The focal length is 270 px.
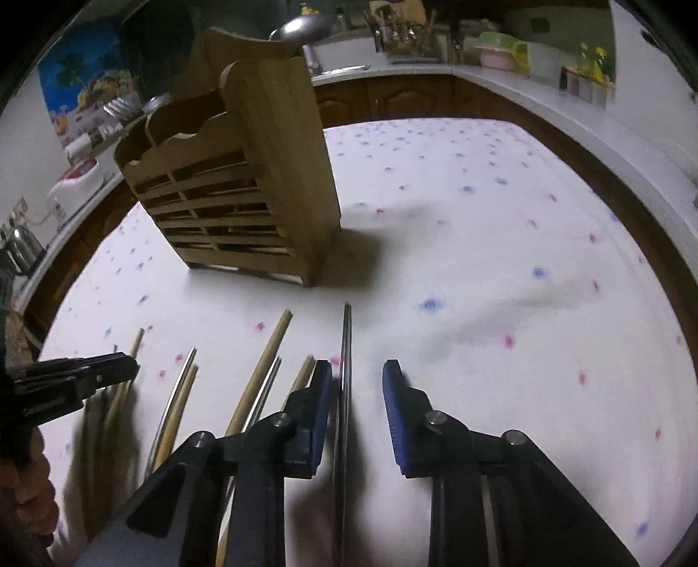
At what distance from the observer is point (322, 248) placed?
17.7 cm

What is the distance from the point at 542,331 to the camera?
0.391 feet

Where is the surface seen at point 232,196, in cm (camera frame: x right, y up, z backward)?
(-6.6, 5.6, -12.7)

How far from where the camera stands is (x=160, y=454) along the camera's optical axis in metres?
0.110

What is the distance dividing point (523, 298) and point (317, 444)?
131 mm

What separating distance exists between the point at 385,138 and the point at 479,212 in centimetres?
20.5

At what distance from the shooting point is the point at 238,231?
0.153m

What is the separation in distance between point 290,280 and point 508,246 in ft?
0.495

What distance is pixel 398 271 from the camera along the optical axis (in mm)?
164

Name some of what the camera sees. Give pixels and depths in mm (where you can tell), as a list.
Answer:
- counter (544, 91)
- metal chopstick (346, 349): 138 mm
- cloth-covered table (502, 262): 152 mm

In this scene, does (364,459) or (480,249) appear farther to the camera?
(480,249)

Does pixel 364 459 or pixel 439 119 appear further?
pixel 439 119

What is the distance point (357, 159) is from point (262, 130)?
206 mm

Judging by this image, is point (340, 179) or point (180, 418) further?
point (340, 179)

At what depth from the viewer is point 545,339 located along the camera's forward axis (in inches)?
4.56

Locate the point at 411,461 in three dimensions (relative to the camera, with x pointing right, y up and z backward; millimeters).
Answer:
(16, -47, -66)

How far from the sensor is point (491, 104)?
0.496m

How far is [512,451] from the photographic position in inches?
2.47
